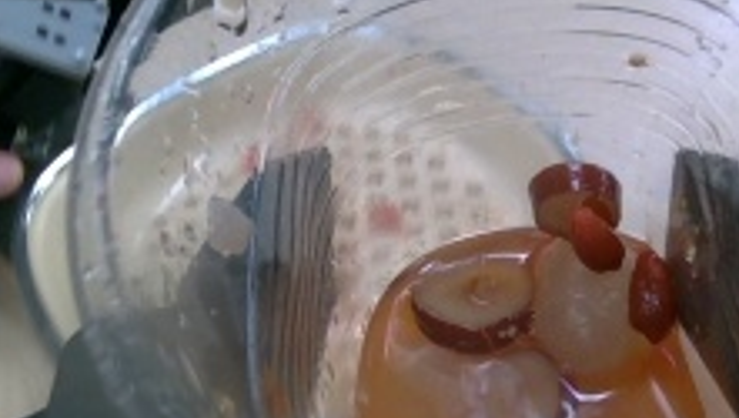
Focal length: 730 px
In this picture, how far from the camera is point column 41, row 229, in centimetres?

approx. 31.5 centimetres

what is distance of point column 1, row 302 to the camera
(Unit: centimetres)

approx. 40.1 centimetres

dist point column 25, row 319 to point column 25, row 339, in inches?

approx. 0.5 inches

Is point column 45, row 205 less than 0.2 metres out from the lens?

nope

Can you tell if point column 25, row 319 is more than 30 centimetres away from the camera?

yep

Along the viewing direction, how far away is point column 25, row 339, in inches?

approx. 15.0 inches

